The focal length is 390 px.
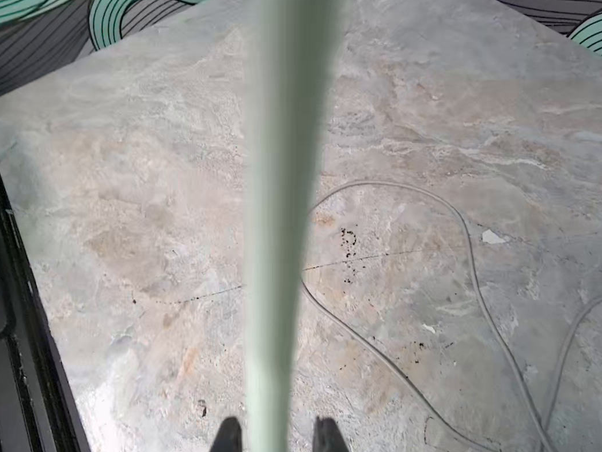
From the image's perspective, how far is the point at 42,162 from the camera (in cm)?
46.7

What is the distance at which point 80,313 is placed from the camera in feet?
1.207

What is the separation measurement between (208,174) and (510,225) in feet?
1.063

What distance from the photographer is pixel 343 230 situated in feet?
1.334

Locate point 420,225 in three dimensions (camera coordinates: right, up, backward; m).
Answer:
(0.121, 0.001, -0.407)

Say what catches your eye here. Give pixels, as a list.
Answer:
- mint cable (283, 176)

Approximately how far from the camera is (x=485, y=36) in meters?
0.553

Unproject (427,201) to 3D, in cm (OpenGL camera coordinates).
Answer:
(13.2, 2.5, -42.1)

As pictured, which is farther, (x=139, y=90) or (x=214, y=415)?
(x=139, y=90)

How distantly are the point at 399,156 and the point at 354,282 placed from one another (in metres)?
0.158

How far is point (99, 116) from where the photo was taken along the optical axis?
1.658ft

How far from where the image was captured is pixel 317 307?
0.363m

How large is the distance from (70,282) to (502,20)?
64.4cm

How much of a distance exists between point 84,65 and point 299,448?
1.862ft

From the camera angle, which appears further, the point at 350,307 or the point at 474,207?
the point at 474,207

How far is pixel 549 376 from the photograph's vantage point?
13.09 inches

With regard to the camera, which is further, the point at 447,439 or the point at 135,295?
the point at 135,295

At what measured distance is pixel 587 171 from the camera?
43.3cm
